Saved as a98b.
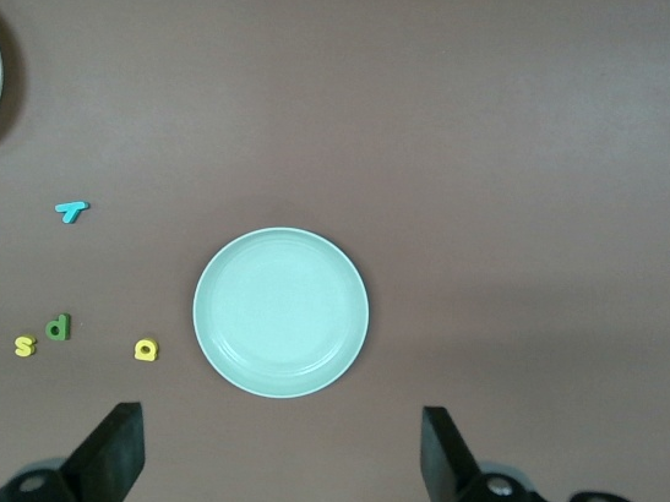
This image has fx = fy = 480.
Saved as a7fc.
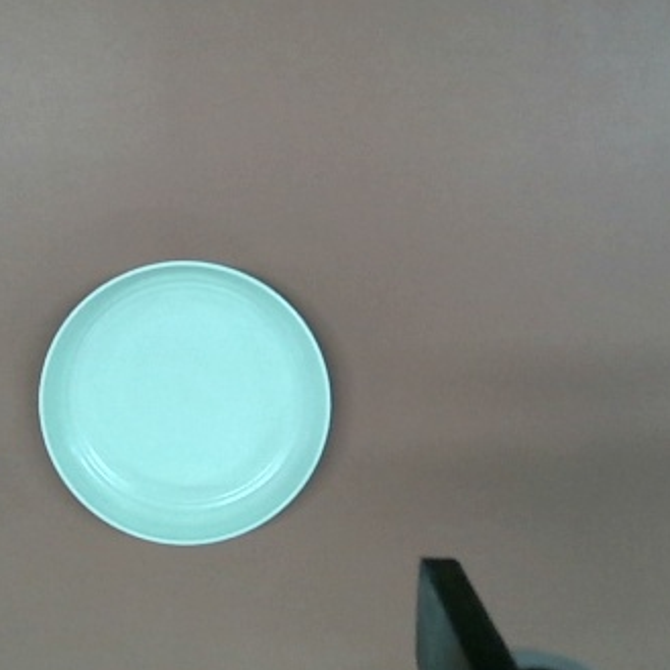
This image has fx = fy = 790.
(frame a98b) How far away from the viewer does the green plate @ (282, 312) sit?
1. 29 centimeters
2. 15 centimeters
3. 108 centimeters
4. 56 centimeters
4
